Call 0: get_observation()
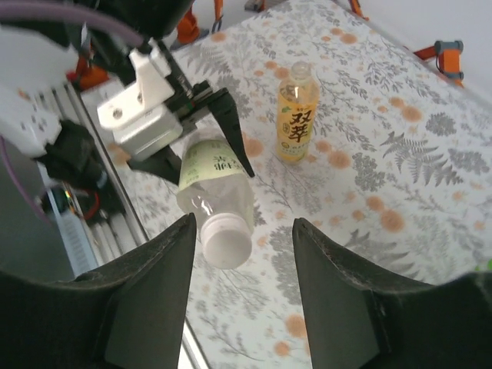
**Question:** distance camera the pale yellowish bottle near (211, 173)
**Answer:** About 21.7 cm

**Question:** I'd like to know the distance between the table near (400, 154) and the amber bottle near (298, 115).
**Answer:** About 25.4 cm

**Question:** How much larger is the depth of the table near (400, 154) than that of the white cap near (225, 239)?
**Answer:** About 40.4 cm

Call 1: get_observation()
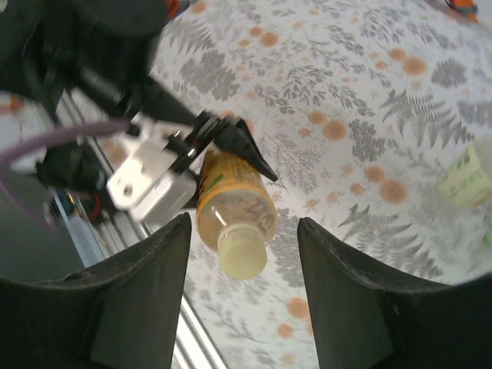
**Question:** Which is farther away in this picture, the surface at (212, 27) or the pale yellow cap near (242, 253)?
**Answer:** The surface at (212, 27)

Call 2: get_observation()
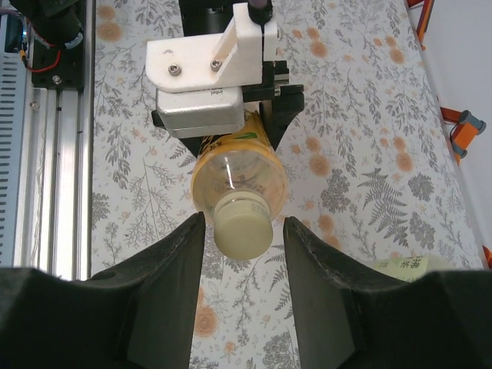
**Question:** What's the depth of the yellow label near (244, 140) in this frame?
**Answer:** About 18.6 cm

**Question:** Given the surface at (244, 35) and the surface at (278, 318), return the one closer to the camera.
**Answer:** The surface at (244, 35)

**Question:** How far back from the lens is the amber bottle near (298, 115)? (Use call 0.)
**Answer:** About 45.7 cm

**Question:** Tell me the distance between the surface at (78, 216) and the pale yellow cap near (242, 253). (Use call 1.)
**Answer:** About 52.7 cm

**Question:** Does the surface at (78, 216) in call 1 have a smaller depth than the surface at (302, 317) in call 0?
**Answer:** No

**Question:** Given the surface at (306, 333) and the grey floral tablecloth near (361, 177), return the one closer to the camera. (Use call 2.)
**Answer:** The surface at (306, 333)

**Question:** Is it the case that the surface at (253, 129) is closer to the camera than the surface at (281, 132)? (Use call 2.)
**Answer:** Yes

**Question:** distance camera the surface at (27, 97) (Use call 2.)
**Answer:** About 45.3 cm

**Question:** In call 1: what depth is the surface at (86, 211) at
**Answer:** About 58.5 cm

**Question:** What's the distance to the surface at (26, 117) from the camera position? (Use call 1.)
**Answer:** About 72.1 cm

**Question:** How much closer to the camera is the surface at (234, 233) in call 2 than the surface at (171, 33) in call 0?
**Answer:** 11.4 cm

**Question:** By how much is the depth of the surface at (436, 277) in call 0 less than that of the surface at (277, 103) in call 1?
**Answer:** 12.0 cm

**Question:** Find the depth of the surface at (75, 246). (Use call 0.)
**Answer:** About 53.8 cm

